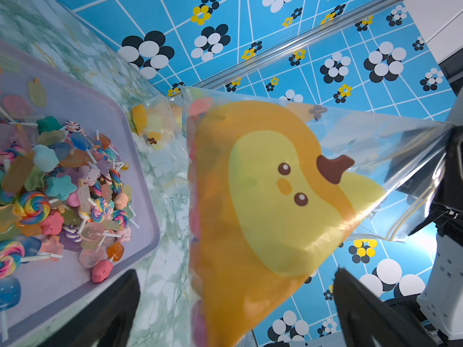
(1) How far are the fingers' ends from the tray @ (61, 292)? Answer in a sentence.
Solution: The distance from the fingertips to the tray @ (61, 292) is 210 millimeters.
